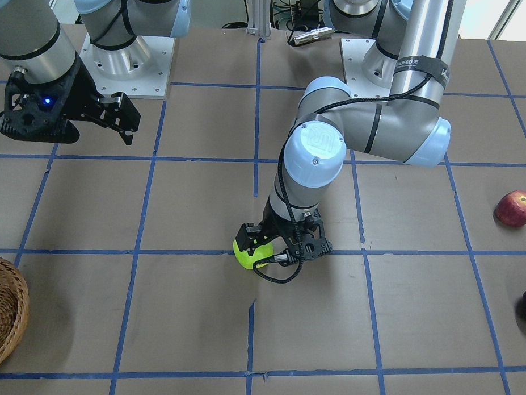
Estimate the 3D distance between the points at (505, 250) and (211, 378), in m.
0.68
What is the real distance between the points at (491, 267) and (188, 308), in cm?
64.9
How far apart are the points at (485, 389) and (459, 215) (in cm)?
36.4
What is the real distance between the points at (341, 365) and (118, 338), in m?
0.42
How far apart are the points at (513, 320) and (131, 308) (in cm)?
77.0
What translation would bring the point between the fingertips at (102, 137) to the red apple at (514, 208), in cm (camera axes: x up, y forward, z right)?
-12.3, 23.8, 79.6
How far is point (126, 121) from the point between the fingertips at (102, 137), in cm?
9.6
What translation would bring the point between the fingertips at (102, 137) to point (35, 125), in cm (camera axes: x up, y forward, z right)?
-1.1, -17.9, 0.7
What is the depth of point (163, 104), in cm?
104.7
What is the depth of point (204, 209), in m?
0.90
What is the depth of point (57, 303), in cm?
78.0
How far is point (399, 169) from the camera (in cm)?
97.6
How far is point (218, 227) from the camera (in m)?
0.88
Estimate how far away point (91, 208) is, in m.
0.89
